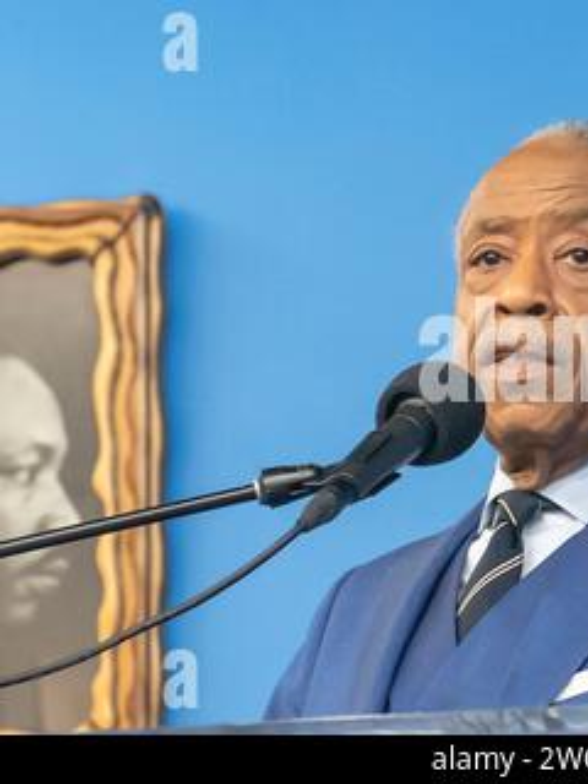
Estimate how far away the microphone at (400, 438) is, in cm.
531.5
